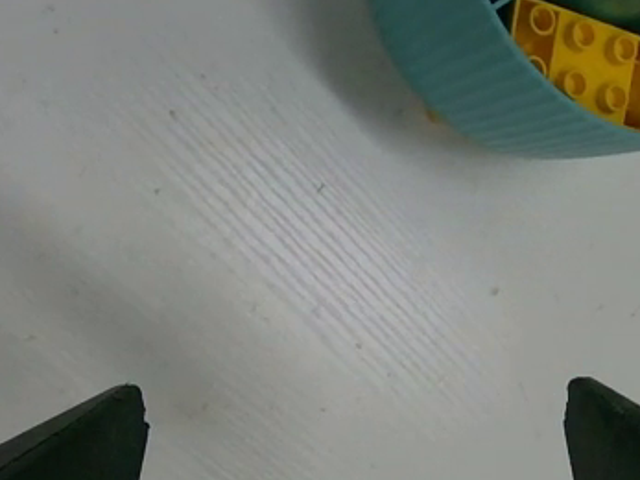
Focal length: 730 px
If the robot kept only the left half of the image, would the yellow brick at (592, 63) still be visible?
no
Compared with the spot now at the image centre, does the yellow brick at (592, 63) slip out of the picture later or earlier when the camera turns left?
earlier
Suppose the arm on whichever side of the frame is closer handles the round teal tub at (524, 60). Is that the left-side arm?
no
